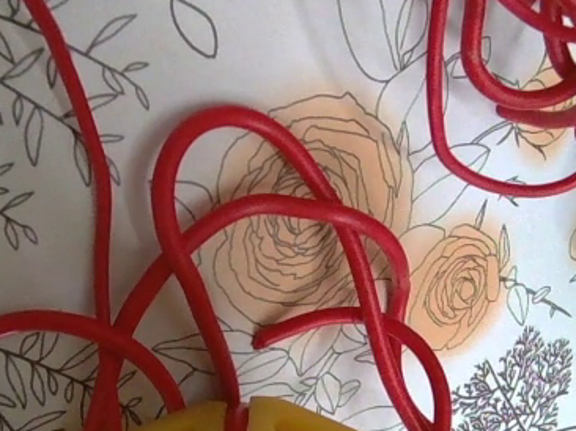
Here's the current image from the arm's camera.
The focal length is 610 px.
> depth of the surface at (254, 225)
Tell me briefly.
The camera is 92 mm from the surface at (254, 225).
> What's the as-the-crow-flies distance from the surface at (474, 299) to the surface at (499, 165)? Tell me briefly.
Just about 28 mm.
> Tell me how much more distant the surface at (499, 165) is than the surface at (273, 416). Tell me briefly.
Estimated 37 mm.
